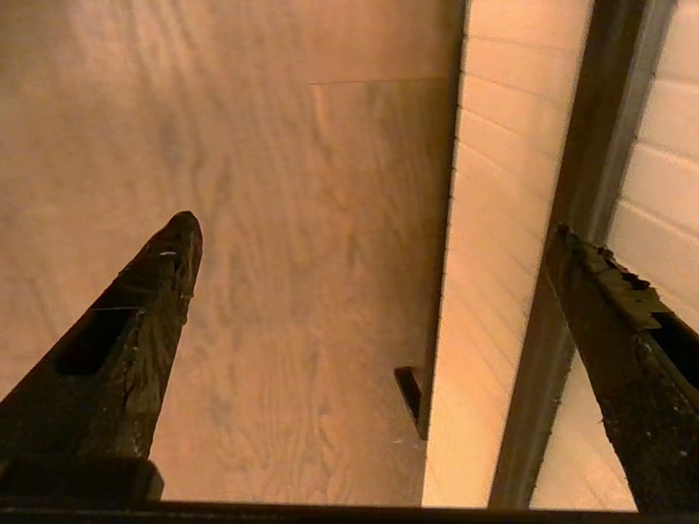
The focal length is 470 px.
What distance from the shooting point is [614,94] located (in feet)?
0.544

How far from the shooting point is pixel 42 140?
37.7 cm

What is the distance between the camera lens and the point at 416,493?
27.74 inches

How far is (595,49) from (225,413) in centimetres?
52.3

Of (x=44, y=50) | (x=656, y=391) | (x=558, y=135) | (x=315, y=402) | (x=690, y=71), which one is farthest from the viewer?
(x=315, y=402)

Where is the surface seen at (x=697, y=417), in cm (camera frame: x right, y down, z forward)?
(5.5, 2.5, 7.6)

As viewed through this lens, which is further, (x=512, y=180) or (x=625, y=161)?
(x=512, y=180)

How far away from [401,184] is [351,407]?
0.979 ft

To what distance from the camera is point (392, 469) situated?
0.670 m

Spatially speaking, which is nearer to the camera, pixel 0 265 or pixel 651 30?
pixel 651 30

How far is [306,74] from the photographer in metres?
0.399

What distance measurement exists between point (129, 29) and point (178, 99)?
6.1 centimetres

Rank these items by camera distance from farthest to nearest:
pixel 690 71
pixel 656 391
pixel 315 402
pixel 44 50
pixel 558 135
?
1. pixel 315 402
2. pixel 44 50
3. pixel 558 135
4. pixel 690 71
5. pixel 656 391

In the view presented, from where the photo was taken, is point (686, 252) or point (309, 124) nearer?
point (686, 252)

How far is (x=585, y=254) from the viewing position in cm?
11.9

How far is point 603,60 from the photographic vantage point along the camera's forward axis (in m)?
0.168

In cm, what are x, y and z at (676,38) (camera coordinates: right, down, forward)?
(10.2, -7.0, 14.9)

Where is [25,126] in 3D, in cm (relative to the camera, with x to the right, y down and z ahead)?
(-26.5, -11.1, 37.0)

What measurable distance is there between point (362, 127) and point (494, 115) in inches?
7.14

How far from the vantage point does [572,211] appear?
194 mm

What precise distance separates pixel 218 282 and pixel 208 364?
10.8cm

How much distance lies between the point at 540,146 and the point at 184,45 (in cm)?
28.8

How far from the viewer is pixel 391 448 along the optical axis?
2.131 ft
